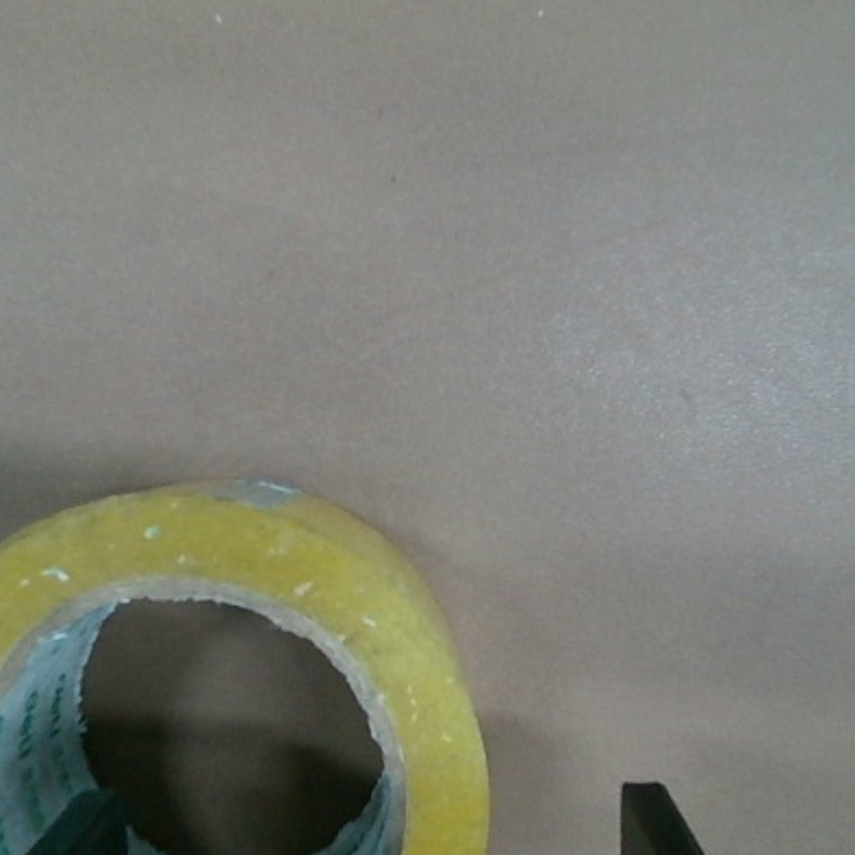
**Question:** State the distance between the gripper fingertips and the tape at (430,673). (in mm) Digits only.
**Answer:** 36

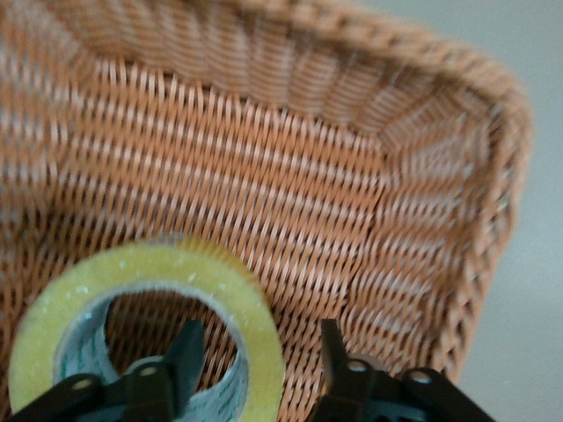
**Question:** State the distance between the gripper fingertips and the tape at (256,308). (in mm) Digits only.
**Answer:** 28

